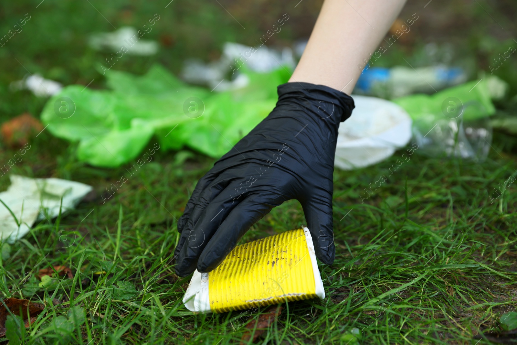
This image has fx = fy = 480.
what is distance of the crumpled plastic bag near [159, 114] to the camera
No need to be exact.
Estimated at 65 centimetres.

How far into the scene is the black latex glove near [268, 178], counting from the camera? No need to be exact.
39 centimetres or so.

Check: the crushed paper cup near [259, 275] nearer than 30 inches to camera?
Yes

